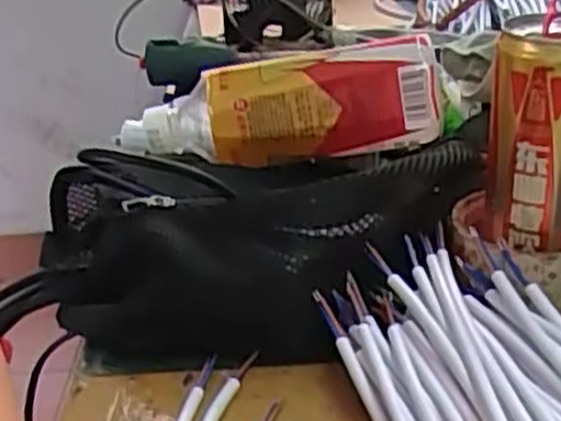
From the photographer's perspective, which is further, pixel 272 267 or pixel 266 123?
pixel 266 123

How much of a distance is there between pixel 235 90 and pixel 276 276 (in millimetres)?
159

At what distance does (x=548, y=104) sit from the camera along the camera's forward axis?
15.52 inches

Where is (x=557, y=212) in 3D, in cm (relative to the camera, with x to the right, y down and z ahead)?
(13.4, 0.1, 42.0)

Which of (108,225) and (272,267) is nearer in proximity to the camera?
(272,267)

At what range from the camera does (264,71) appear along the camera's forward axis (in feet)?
1.715

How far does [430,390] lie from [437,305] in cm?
5.1

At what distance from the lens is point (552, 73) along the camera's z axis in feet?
1.274

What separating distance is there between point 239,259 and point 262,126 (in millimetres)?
140

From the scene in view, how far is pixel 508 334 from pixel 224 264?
13.5 centimetres

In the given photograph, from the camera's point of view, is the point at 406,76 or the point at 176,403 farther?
the point at 406,76

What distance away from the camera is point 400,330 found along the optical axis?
396mm

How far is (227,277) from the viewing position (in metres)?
0.415

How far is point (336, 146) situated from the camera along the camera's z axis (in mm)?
527

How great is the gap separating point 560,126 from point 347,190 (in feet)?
0.346

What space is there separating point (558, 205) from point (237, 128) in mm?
200

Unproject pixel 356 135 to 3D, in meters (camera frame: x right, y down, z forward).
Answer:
(0.045, -0.044, 0.518)

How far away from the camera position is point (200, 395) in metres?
0.395

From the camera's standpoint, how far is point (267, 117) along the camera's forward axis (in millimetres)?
528

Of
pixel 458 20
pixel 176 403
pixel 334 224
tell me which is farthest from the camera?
pixel 458 20

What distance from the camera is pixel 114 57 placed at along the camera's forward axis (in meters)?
1.712

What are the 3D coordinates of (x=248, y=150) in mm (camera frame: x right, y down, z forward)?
(-19, -36, 527)

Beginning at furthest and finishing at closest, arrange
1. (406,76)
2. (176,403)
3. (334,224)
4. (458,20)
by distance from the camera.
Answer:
1. (458,20)
2. (406,76)
3. (334,224)
4. (176,403)
